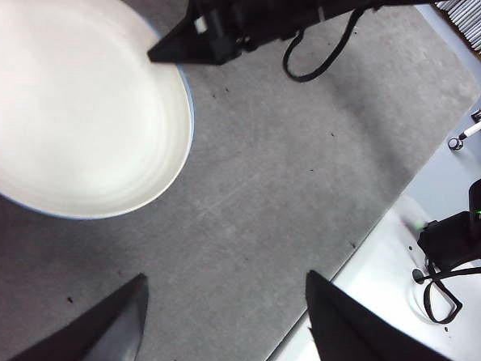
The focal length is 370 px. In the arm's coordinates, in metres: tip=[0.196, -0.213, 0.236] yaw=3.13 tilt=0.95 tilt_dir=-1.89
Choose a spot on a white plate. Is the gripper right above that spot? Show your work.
White plate: pixel (61, 106)
Spot straight below the gripper: (126, 359)
Error right in the image ≈ -0.084 m
Error up in the image ≈ 0.164 m
Image right, in the arm's axes = (cos(yaw), sin(yaw)) = (cos(3.13), sin(3.13)) = (-1.000, 0.012)
Image up, in the arm's axes = (-sin(yaw), cos(yaw)) = (-0.012, -1.000)
Move = error right × image right + error up × image up = -0.084 × (-1.000, 0.012) + 0.164 × (-0.012, -1.000) = (0.082, -0.165) m
Target = tip + move = (0.196, -0.213) + (0.082, -0.165) = (0.278, -0.378) m
Length of the move = √(0.082² + (-0.165)²) = 0.184 m
Lined up (within 0.02 m)? 0.184 ≥ 0.02, so no
